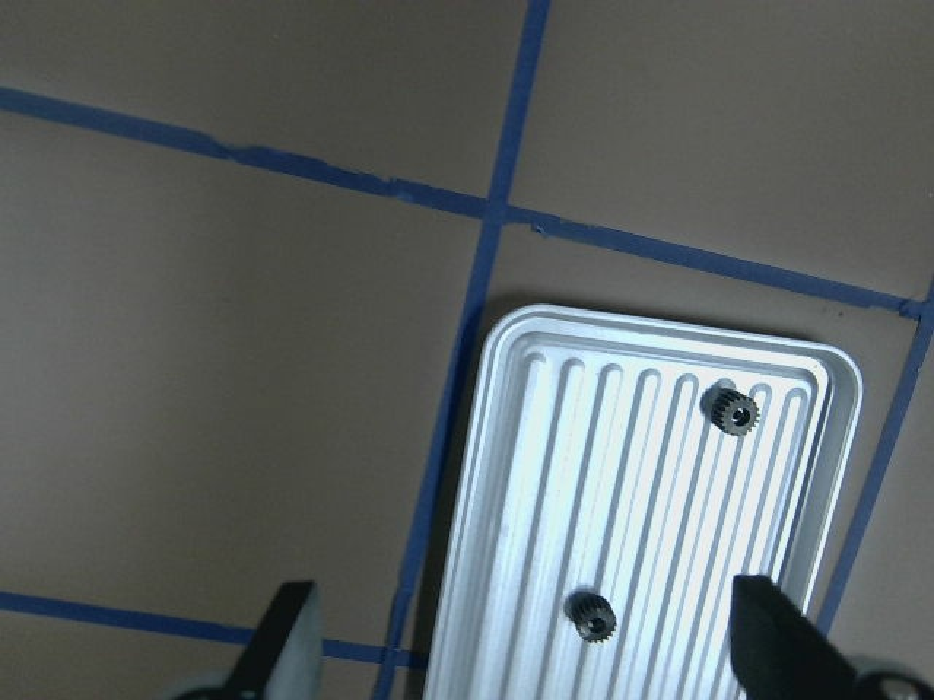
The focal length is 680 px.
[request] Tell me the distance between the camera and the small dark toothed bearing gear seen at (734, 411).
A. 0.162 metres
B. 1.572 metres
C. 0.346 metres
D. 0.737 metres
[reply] C
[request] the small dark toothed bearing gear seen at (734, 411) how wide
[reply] 0.023 metres
